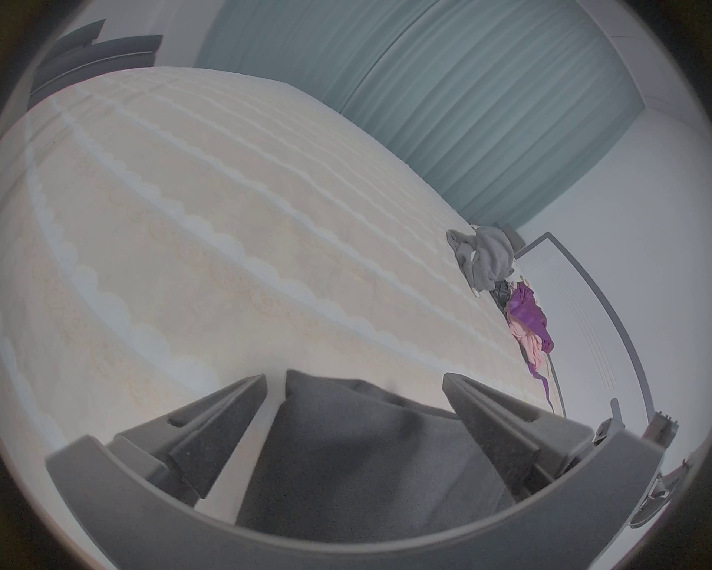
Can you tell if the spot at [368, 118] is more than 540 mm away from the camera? Yes.
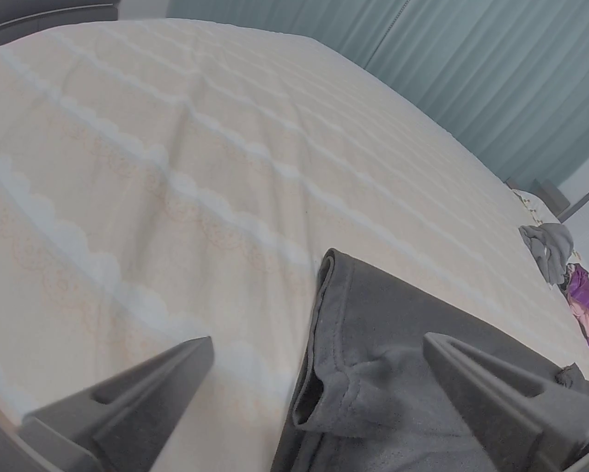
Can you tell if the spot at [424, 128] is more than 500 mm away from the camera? Yes.
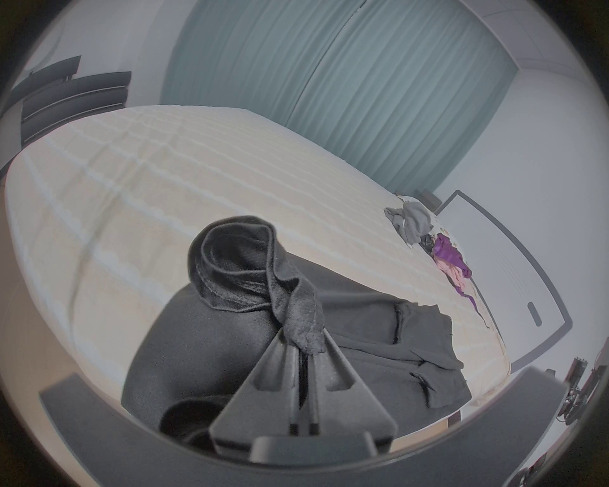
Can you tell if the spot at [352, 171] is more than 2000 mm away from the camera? No.
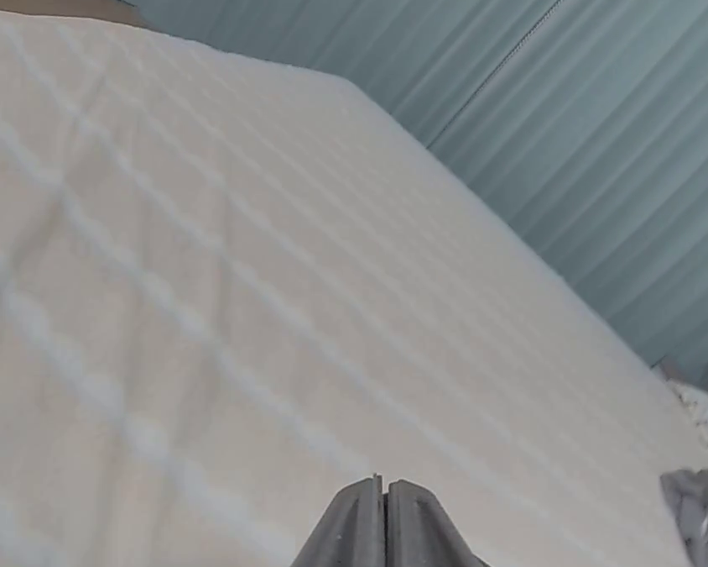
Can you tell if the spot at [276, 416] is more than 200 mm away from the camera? Yes.
